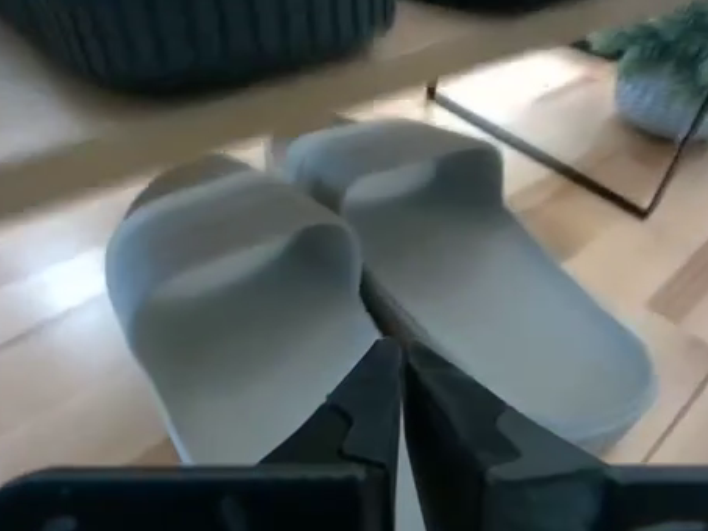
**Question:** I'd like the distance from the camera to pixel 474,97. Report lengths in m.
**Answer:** Maybe 0.446 metres.

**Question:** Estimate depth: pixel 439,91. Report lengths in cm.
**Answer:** Roughly 45.1 centimetres.

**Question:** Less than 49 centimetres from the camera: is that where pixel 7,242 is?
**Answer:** yep

